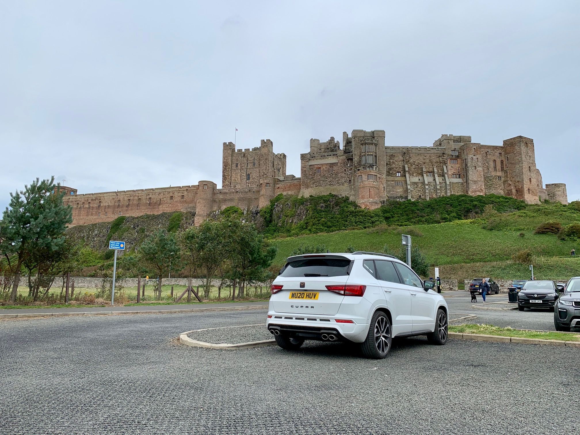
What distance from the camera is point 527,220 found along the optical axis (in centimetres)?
6156

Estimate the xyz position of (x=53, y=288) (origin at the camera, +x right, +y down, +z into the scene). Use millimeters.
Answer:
(-17665, 5307, 30547)

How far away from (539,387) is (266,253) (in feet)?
75.8

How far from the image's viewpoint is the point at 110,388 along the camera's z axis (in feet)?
15.5

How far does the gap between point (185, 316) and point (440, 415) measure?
12.4 m

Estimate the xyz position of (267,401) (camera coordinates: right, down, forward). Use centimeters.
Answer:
(-24, 193, 430)

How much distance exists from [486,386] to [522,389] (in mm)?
382

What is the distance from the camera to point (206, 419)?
12.2 ft

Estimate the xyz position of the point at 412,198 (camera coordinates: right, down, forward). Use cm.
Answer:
(2371, -374, 7869)

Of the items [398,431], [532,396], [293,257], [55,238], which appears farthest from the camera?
[55,238]

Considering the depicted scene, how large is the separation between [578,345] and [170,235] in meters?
31.9

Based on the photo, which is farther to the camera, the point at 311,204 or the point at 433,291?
the point at 311,204

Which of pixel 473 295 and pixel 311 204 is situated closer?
pixel 473 295

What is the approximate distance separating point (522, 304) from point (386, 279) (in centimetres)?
1435

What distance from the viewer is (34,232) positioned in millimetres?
17984

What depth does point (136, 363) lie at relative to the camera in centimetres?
626

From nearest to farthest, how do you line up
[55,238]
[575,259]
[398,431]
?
1. [398,431]
2. [55,238]
3. [575,259]

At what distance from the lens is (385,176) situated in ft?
261

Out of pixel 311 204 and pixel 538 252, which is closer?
pixel 538 252

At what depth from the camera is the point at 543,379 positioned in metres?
5.35

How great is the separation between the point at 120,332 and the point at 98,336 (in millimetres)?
790

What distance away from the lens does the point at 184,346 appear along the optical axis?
313 inches

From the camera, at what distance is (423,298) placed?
8344 millimetres
